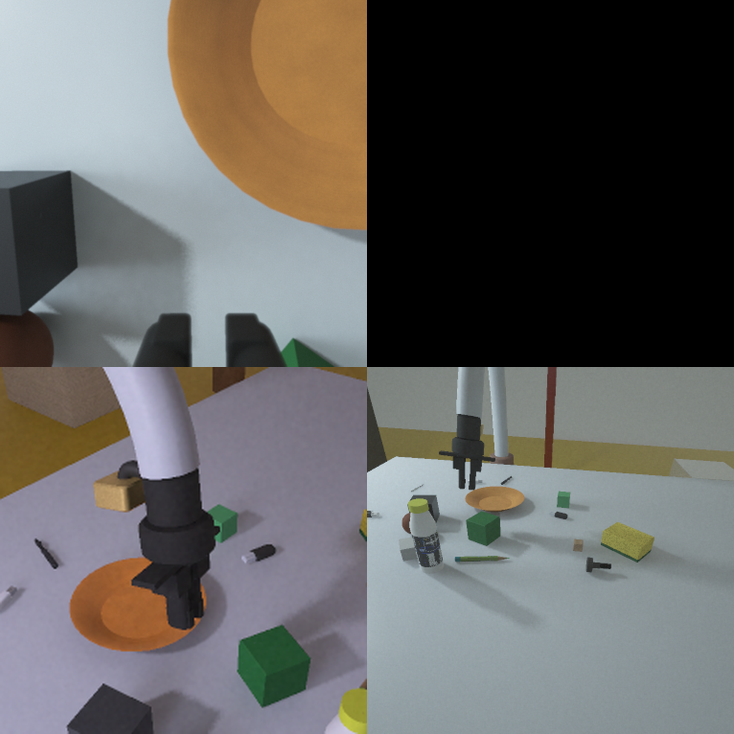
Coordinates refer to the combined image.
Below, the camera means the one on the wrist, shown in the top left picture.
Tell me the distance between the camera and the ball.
18.0 centimetres

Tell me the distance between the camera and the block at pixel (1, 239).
15.6 centimetres

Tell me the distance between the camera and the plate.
17.4 centimetres

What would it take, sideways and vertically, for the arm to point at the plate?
right by 4.7 centimetres; up by 8.6 centimetres

